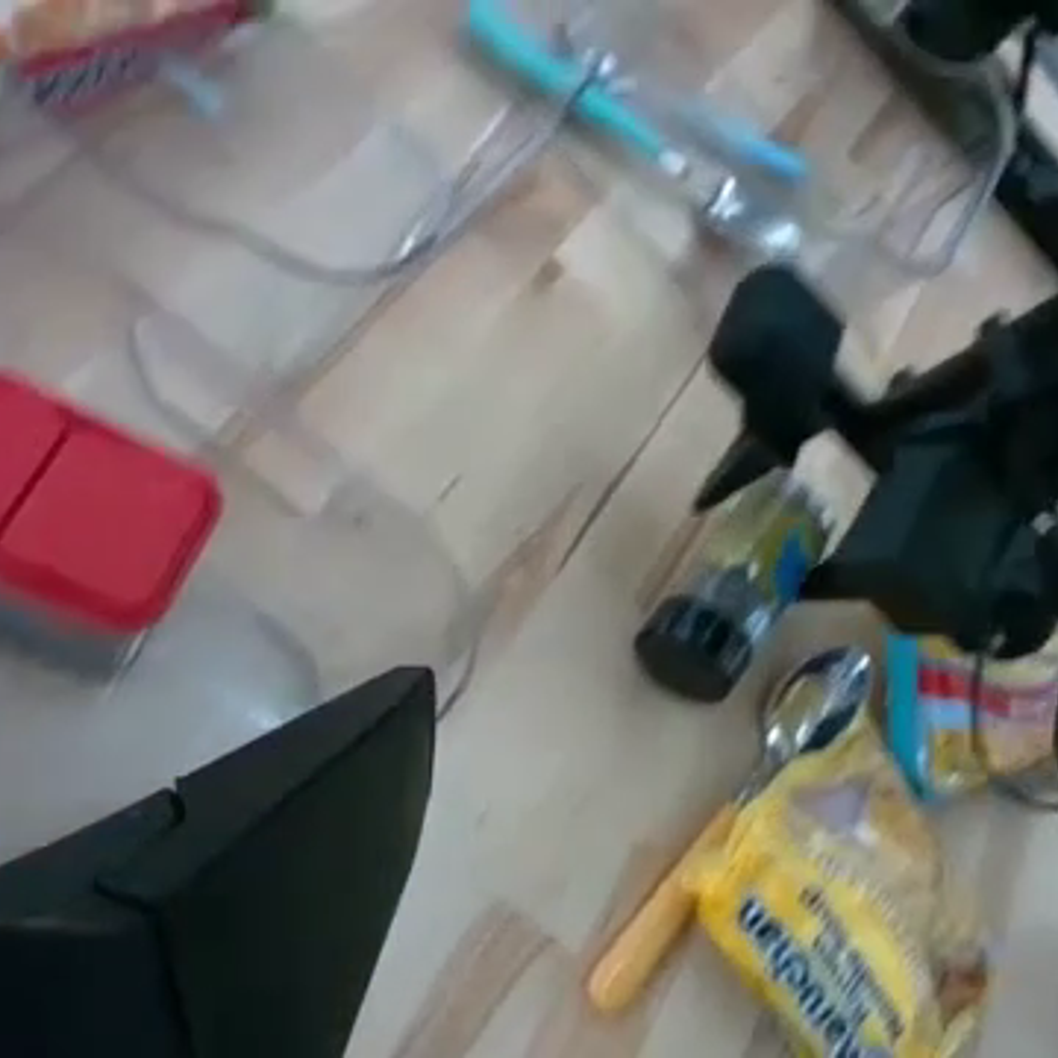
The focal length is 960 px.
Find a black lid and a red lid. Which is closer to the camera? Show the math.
Black lid: pixel (695, 645), depth: about 37.1 cm
Red lid: pixel (60, 512), depth: about 22.5 cm
Depths: 22.5 < 37.1
Closer to the camera: red lid
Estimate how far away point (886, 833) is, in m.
0.400
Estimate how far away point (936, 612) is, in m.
0.312
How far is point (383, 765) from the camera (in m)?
0.091
